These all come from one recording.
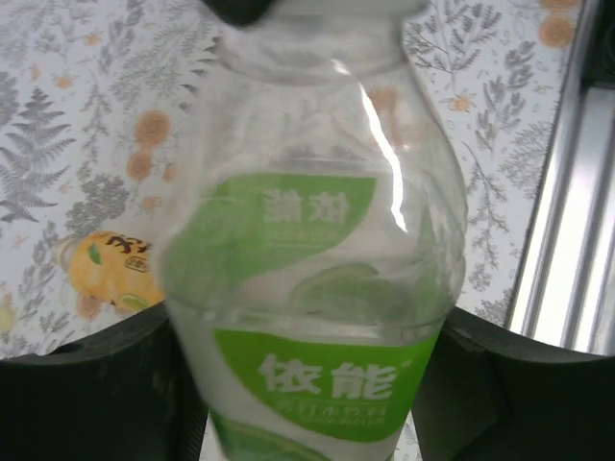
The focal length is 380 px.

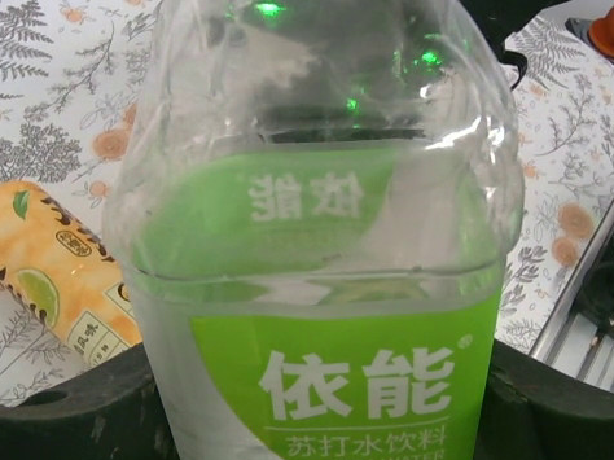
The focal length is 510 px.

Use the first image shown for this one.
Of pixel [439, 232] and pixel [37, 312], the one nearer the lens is pixel [439, 232].
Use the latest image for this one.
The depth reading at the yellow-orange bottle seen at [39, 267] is 30.4 cm.
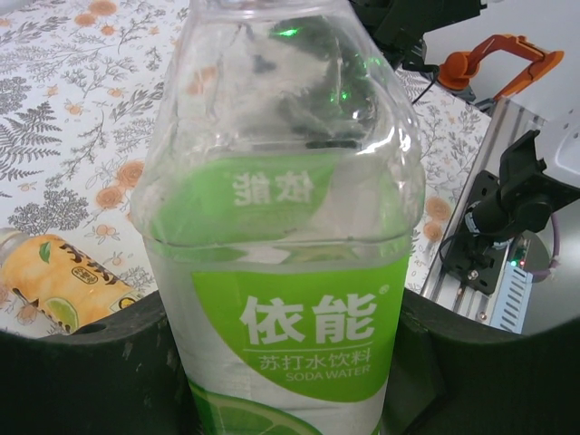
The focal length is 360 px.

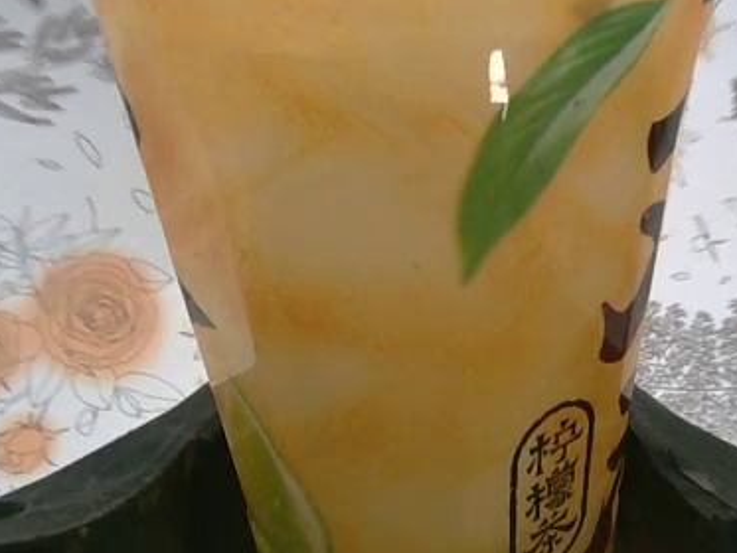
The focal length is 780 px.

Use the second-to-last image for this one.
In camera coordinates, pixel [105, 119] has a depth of 46.4 cm.
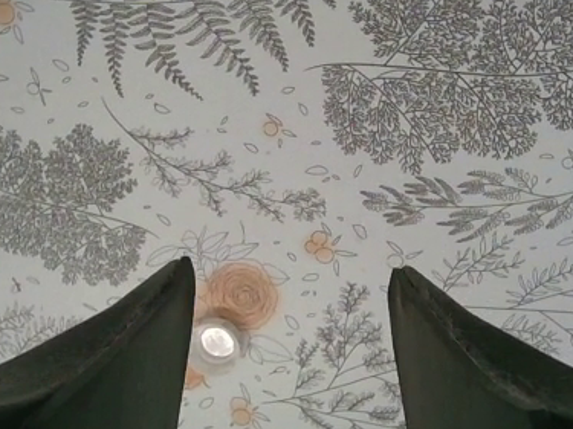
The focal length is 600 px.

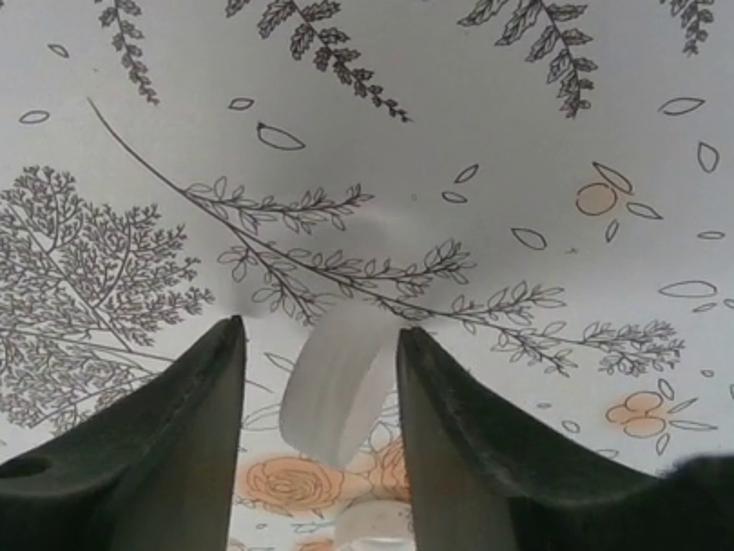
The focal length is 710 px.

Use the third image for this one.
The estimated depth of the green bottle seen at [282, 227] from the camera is 6.4 cm.
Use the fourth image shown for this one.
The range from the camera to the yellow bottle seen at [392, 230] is 6.6 cm.
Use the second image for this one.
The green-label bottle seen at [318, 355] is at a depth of 6.6 cm.
